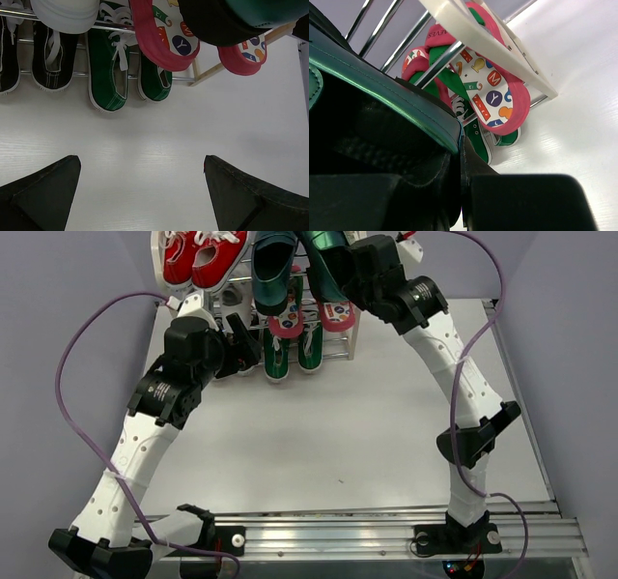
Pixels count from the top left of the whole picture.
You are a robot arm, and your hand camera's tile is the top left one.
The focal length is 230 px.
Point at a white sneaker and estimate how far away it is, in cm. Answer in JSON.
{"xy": [67, 8], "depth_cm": 22.6}
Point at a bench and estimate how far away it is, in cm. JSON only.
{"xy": [137, 137], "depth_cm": 48.6}
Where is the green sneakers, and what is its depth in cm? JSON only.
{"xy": [108, 72], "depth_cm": 39.1}
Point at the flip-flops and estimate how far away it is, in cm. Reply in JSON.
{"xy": [163, 40], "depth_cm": 27.0}
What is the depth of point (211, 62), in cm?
61.4
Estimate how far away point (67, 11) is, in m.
0.229
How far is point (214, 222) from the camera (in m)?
0.535
